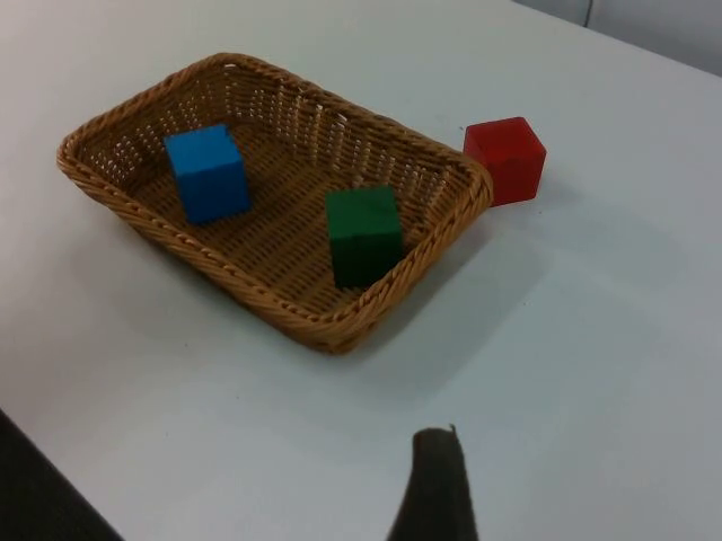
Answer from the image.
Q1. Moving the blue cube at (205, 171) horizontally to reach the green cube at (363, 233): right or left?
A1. right

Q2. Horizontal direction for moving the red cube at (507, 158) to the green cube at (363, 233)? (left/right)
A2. left

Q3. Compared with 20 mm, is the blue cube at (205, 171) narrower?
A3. No

